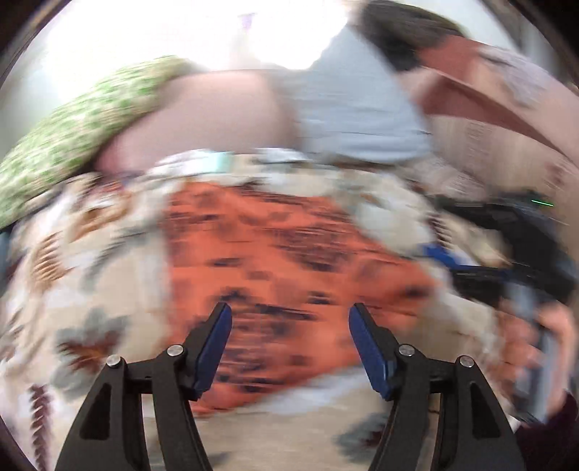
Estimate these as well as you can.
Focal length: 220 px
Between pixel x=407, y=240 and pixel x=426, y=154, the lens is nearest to pixel x=407, y=240.
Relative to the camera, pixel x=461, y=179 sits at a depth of 16.9 inches.
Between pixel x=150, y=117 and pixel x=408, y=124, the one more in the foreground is pixel x=150, y=117.
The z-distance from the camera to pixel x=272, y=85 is 17.3 inches.
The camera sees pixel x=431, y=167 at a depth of 18.4 inches.
